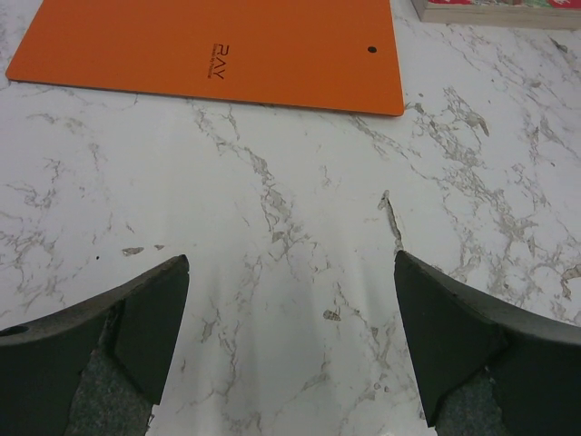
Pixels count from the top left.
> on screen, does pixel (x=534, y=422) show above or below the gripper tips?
Below.
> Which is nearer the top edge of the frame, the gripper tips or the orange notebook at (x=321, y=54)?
The orange notebook at (x=321, y=54).
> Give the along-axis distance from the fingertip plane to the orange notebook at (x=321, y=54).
About 0.232 m.
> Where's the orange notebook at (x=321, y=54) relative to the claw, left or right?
Right.
